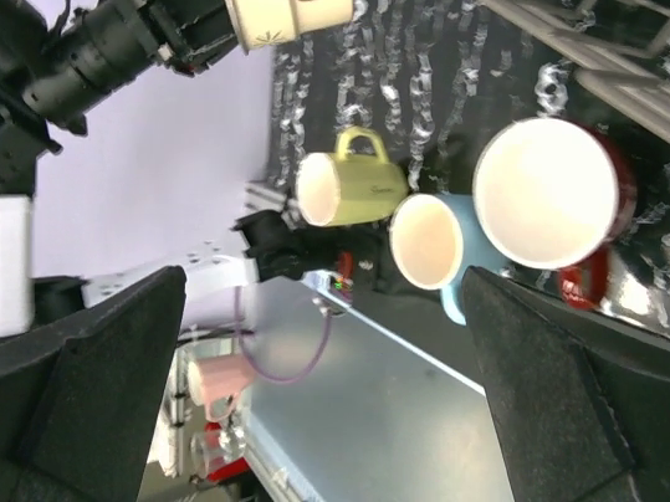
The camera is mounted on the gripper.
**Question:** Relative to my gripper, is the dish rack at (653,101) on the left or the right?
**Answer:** Right for the dish rack.

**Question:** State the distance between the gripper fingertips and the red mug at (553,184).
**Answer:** It's 10.3 in.

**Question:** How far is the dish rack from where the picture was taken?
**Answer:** Looks like 8.9 in.

